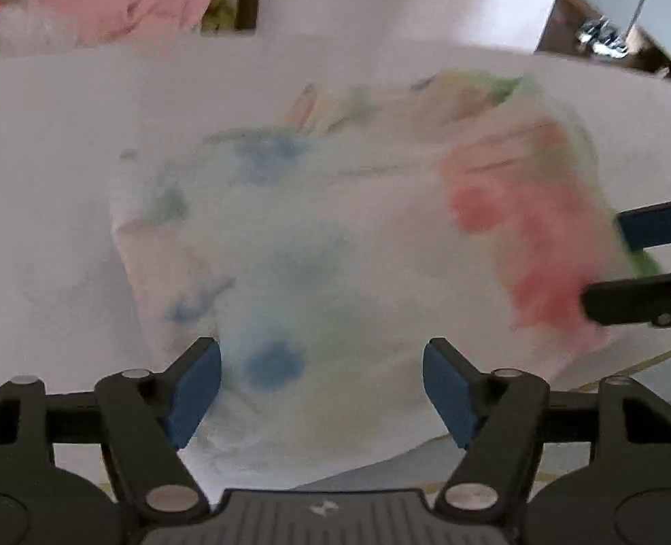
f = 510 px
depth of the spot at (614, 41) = 2.033 m
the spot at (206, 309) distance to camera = 0.175 m
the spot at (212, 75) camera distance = 0.301 m
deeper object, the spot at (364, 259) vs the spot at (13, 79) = the spot at (13, 79)
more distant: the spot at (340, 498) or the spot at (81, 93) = the spot at (81, 93)
